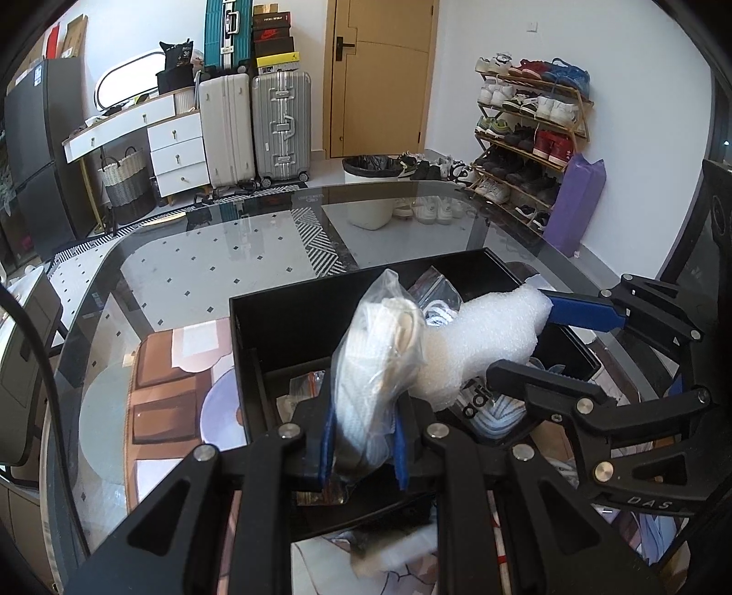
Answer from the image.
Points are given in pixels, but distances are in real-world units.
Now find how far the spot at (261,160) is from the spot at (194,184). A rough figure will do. 0.4 meters.
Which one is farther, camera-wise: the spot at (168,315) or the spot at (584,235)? The spot at (584,235).
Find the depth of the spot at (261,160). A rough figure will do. 1.4 meters.
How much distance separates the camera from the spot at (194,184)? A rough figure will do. 1.4 meters.
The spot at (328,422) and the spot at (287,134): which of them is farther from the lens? The spot at (287,134).
